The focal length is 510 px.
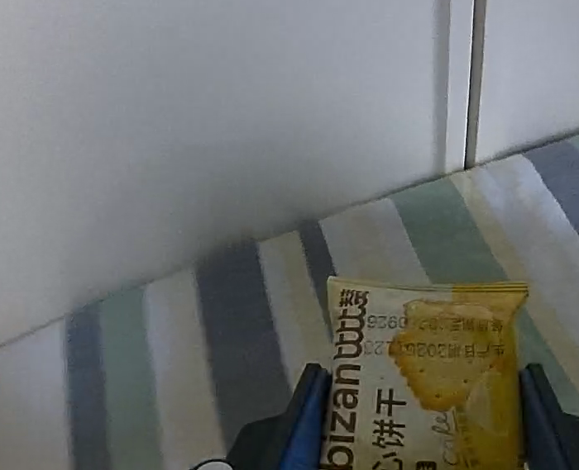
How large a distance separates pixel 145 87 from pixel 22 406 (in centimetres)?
16.4

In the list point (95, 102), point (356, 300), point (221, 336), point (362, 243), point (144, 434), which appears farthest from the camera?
point (362, 243)

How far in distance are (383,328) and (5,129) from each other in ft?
0.52

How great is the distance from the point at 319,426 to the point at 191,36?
0.468 feet

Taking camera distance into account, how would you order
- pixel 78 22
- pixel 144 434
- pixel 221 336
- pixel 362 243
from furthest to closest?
pixel 362 243, pixel 221 336, pixel 144 434, pixel 78 22

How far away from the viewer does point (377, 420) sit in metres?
0.10

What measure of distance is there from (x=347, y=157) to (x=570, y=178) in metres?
0.13

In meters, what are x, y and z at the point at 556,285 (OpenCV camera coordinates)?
(0.123, 0.023, 0.212)

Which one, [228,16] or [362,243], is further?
[362,243]

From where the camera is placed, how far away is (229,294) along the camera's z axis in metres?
0.24

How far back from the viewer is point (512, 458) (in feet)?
0.30

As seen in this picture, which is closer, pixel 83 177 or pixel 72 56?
pixel 72 56

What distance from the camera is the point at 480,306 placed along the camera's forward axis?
0.383ft

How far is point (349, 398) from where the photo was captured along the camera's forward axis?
0.356ft

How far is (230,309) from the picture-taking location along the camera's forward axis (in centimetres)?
23.8

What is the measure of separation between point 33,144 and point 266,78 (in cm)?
9.8

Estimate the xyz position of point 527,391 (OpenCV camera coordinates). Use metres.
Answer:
(0.050, 0.034, 0.097)

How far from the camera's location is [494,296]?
0.12m

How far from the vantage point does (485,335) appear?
0.366ft

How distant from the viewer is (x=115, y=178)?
0.20m

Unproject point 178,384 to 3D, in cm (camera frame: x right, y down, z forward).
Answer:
(-5.1, 6.4, 21.5)

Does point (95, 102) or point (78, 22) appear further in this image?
point (95, 102)

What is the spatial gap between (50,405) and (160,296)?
3.14 inches
